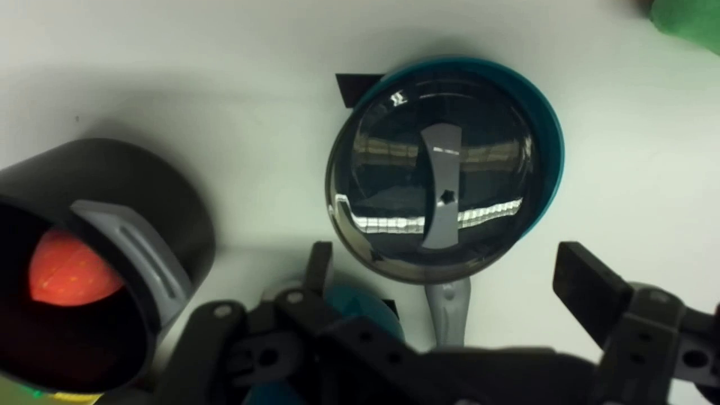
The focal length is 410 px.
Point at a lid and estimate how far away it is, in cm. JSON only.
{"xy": [388, 179], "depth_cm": 21.1}
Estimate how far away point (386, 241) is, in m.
0.23
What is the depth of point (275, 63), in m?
0.21
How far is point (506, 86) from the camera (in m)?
0.19
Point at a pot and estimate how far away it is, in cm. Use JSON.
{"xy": [163, 179], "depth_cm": 21.6}
